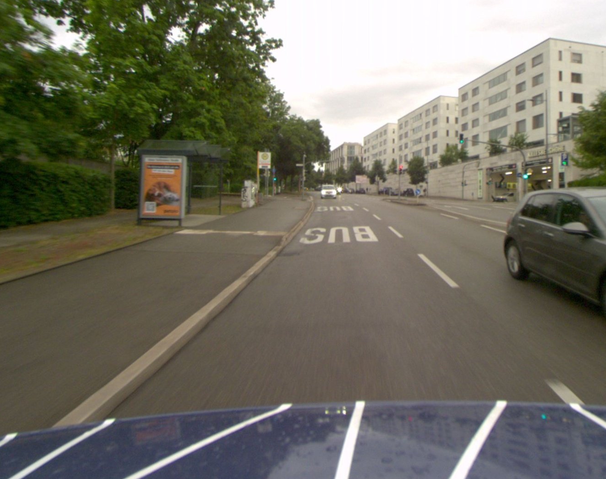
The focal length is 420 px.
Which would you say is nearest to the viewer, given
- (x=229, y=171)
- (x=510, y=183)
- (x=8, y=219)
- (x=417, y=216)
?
(x=8, y=219)

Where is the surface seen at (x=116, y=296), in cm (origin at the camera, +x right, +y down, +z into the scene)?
(-262, 79, 667)

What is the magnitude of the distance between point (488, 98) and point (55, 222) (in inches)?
2766

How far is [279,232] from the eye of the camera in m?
13.6

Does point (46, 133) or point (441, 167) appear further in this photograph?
point (441, 167)

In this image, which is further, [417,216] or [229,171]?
[229,171]

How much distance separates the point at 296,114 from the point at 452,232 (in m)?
64.8

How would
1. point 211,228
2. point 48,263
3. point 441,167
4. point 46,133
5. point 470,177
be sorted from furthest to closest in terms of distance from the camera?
point 441,167, point 470,177, point 211,228, point 46,133, point 48,263

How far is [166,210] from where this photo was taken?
556 inches

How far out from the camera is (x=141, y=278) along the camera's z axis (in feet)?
25.7

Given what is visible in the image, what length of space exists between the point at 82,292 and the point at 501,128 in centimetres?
7032

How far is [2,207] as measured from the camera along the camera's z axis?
12057mm

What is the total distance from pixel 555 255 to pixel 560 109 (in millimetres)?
59842

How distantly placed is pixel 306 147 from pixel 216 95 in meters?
41.1

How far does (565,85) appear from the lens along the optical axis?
169 ft

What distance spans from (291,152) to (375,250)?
59.0 metres

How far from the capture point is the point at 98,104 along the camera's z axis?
16.8 m

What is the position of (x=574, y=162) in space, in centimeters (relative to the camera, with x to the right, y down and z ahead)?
(3066, -844, 4253)

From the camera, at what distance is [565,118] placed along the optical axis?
43782mm

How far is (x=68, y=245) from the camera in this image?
10726 millimetres

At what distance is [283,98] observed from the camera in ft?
246

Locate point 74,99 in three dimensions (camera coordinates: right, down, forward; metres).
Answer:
(-5.60, -3.56, 11.08)

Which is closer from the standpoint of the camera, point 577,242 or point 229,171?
point 577,242
